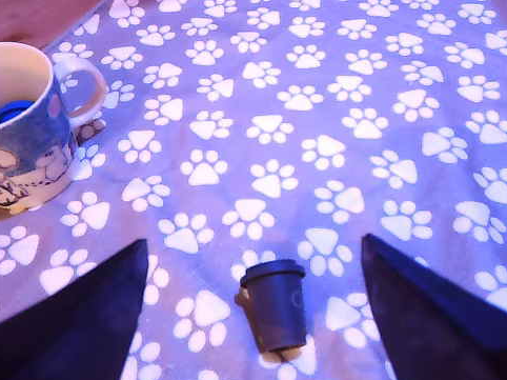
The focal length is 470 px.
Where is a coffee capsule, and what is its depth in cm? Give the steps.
Pixel: (277, 302)
Opposite edges: (252, 309), (303, 300)
Apparent span = √((303 - 252)² + (309 - 300)²) = 52 px
True span ≈ 2.7 cm
Depth = focal length × true span / apparent span = 470 × 2.7 / 52 = 24.4 cm
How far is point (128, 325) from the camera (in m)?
0.11
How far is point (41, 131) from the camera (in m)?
0.28
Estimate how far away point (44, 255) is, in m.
0.29
